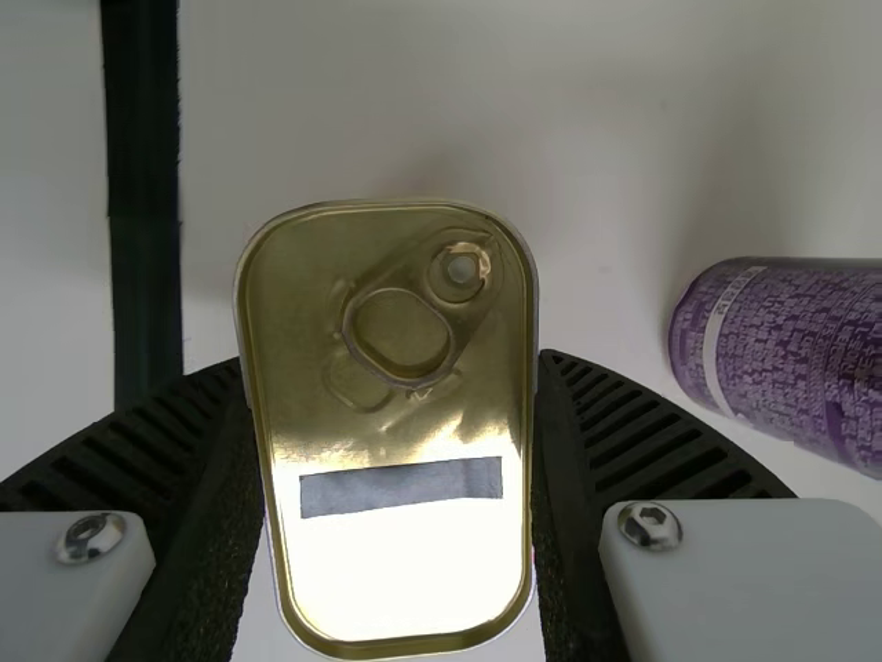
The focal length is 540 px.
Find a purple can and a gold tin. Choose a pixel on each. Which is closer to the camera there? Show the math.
Purple can: at (776, 337), depth: about 15.2 cm
Gold tin: at (387, 313), depth: about 9.7 cm
Compare the depths: 9.7 < 15.2
Answer: gold tin
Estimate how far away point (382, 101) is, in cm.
15.7
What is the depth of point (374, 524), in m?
0.104
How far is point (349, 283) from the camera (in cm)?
9.6
